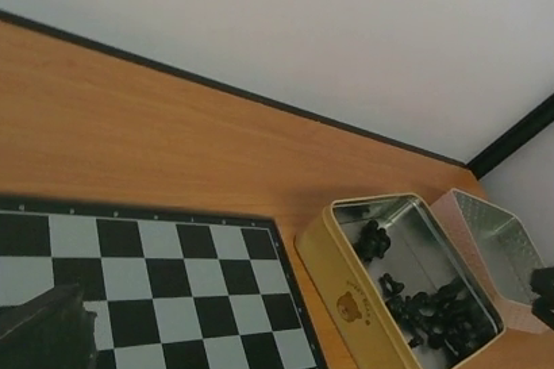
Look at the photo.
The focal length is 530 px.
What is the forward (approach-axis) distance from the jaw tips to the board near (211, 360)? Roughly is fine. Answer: 19cm.
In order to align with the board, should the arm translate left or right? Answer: Left.
